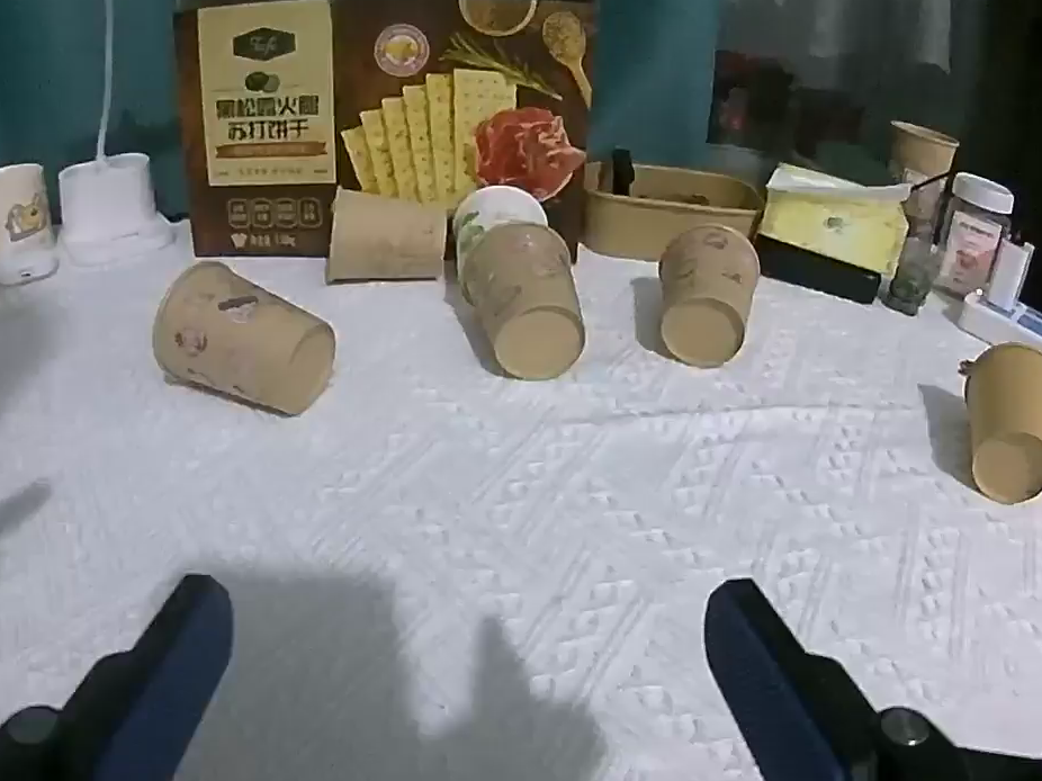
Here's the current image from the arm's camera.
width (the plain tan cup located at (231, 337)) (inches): 2.4
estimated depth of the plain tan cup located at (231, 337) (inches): 13.6
